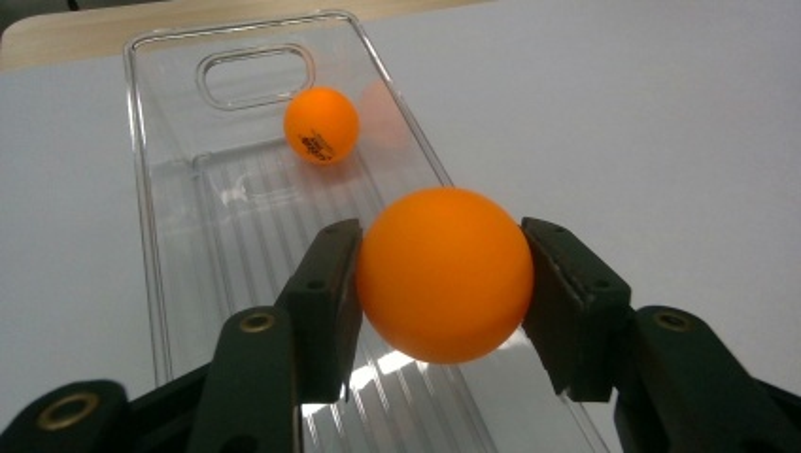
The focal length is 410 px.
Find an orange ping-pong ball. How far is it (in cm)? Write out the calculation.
Pixel: (322, 117)
Edge pixels: (321, 87), (321, 163)
Apparent span = 163 − 87 = 76 px
True span ≈ 3.8 cm
Depth = focal length × true span / apparent span = 410 × 3.8 / 76 = 20.5 cm
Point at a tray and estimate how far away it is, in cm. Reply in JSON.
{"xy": [237, 202], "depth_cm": 21.6}
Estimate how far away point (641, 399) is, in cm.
6.5
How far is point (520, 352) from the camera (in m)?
0.190
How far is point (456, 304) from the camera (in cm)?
7.6
